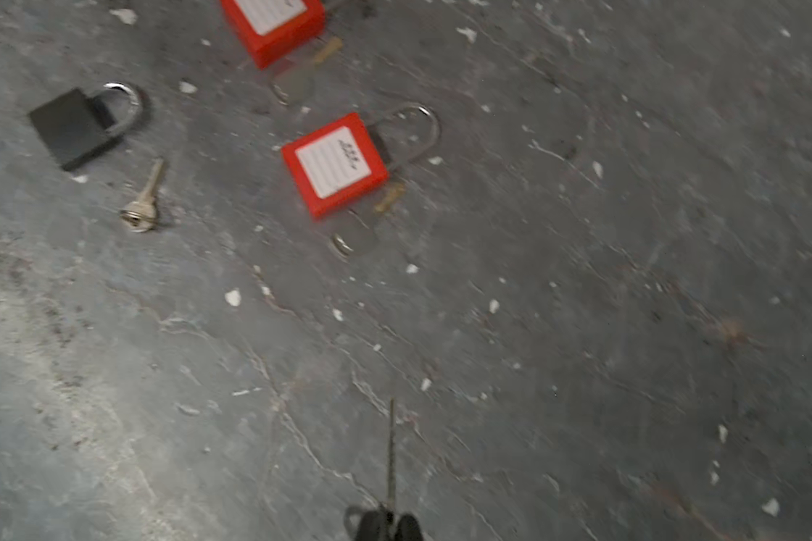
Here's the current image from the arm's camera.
Question: Would the small black padlock @ column 77, row 129 turn out too wide for fingers spreading to 1cm? (Y/N)
Answer: Y

Question: Which direction on screen, down or up, brings the small silver key @ column 141, row 211 to the small black padlock @ column 77, row 129?
Answer: up

Question: For the small black padlock @ column 77, row 129 to end up horizontally centred in the image, which way sideways does it need to move?
Answer: right

